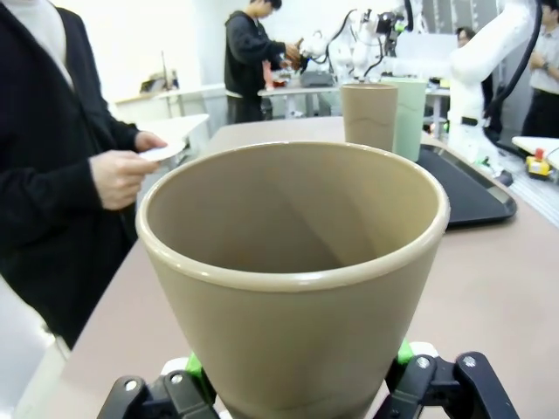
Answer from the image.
Prompt: Say the depth of pixel x=248, y=80. [feet] A rough figure will do. Just the number.
Response: 7

Prompt: Need depth of pixel x=303, y=65 from the camera. [feet] A rough figure will do. Just the number.
Response: 8

Prompt: how far is it pixel x=100, y=31 to pixel x=303, y=65
[feet] A rough figure will do. Just the number.
Response: 13

Prompt: Depth to pixel x=152, y=63, please. [feet] A rough figure will do. Just the number.
Response: 14

Prompt: Compare the depth of pixel x=250, y=219 and pixel x=100, y=31; which is closer to the camera?
Response: pixel x=250, y=219

Prompt: Work out how far pixel x=152, y=63 is from pixel x=376, y=219. [feet] A rough figure will do. Just the number.
Response: 17

Prompt: Say how far pixel x=250, y=219 is from pixel x=248, y=80. [feet] A rough figure will do. Just the number.
Response: 7

Prompt: Can you tell if pixel x=117, y=245 is more than 0.9 feet away from the camera?
Response: Yes.

